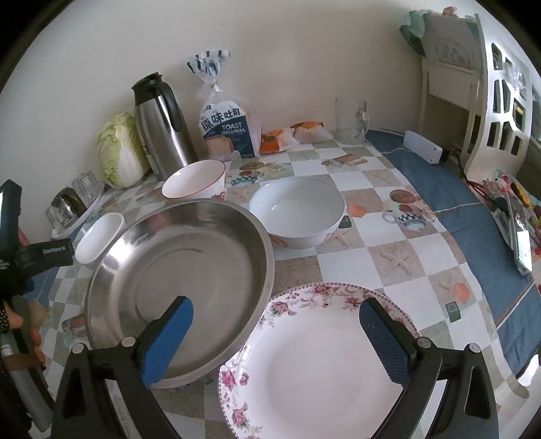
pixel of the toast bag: (x=226, y=125)
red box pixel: Not in frame.
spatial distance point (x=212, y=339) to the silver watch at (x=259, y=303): Not in the image.
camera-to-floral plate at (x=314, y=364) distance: 6.4 in.
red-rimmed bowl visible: Yes.
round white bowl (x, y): (x=297, y=209)
